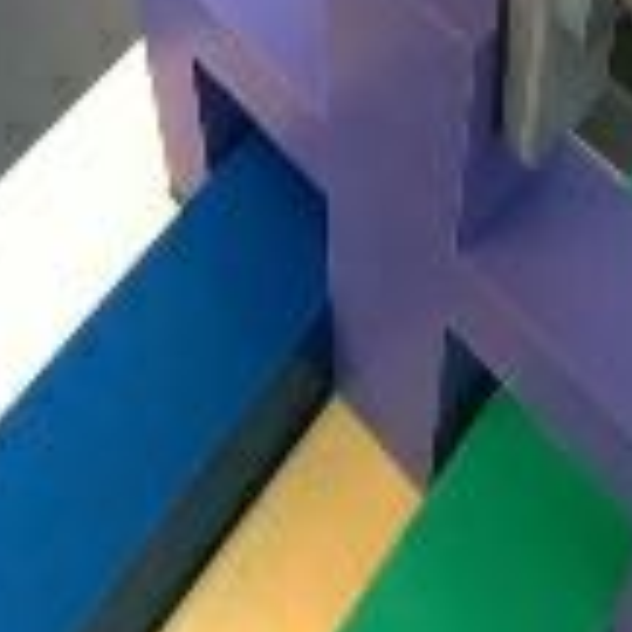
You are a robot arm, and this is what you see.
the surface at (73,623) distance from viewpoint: 173 mm.
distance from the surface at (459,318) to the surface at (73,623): 81 mm.
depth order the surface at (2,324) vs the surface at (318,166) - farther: The surface at (2,324).
